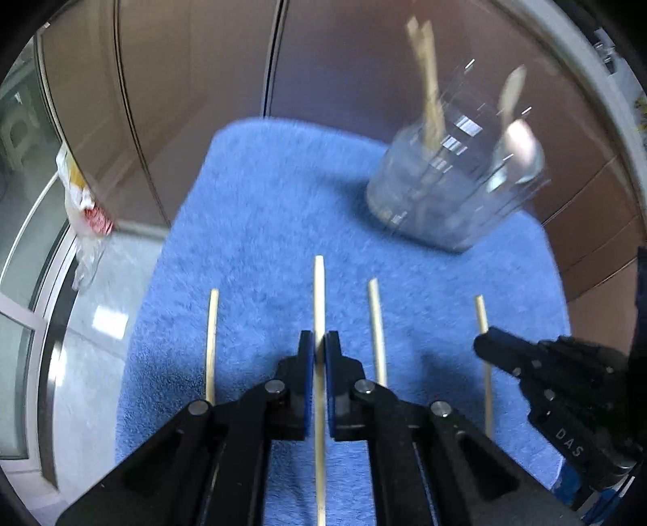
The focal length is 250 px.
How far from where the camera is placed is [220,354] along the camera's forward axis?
15.9 cm

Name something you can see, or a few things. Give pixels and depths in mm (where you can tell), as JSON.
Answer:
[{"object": "blue towel", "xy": [263, 226], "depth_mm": 211}, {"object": "wire utensil basket", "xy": [449, 202]}]

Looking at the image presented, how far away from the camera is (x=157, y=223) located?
56.0 cm

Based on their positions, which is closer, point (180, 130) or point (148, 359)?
point (148, 359)

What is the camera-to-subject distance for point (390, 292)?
210 millimetres

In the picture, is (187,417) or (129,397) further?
(129,397)

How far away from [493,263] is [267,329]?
0.912ft

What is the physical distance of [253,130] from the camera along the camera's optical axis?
268 mm

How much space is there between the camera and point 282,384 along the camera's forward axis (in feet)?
0.257

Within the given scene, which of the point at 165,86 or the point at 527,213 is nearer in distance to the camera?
the point at 165,86

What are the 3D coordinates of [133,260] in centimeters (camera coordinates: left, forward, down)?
(56.7, 59.8, -3.7)

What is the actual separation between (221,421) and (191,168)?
0.453 meters

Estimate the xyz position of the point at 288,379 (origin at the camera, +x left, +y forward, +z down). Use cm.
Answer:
(1.1, 8.3, 3.8)

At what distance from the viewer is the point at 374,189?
0.723ft

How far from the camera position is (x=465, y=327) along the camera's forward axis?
21.2 centimetres

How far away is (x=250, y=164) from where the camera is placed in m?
0.241

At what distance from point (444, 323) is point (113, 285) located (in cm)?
80.9

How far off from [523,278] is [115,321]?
35.73 inches
